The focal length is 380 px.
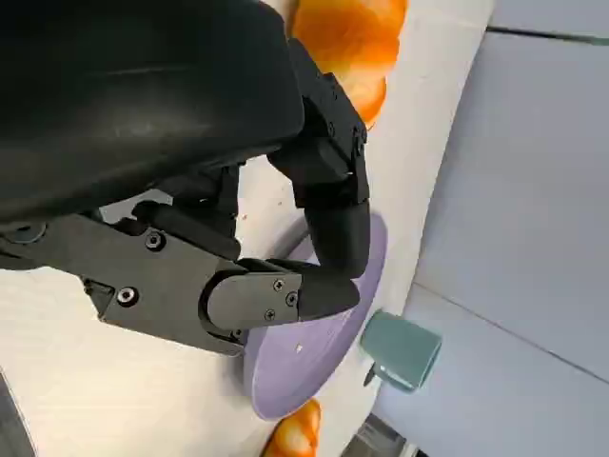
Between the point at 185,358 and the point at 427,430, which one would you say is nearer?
the point at 185,358

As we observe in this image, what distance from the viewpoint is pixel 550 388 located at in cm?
55.6

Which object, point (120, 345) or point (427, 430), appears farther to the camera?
point (427, 430)

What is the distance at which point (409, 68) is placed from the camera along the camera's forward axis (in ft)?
1.125

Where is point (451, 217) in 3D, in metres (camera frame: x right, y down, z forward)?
(0.220, -0.019, 0.581)

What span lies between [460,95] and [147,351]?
1.597 feet

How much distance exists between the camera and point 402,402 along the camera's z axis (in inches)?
31.15

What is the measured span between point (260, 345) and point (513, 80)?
44.7 centimetres

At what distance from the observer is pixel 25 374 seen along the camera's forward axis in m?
0.150

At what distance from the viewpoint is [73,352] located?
16.5 cm

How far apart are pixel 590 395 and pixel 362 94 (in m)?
0.577

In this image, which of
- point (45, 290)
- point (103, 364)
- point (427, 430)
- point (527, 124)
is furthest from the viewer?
point (427, 430)

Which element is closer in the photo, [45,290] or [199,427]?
[45,290]

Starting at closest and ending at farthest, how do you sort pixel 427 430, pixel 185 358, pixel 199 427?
pixel 185 358
pixel 199 427
pixel 427 430

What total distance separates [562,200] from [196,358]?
470 mm

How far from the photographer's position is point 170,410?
23.9 cm

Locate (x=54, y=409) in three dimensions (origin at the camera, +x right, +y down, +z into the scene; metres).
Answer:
(-0.115, 0.082, 0.167)

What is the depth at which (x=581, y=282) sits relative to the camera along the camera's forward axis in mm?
483

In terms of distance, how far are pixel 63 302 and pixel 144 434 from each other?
12.0 centimetres

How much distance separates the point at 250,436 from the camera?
357mm

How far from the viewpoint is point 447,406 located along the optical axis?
70.7 cm

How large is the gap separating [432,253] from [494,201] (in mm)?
139

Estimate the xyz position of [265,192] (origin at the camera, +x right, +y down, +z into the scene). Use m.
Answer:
(-0.028, -0.024, 0.238)
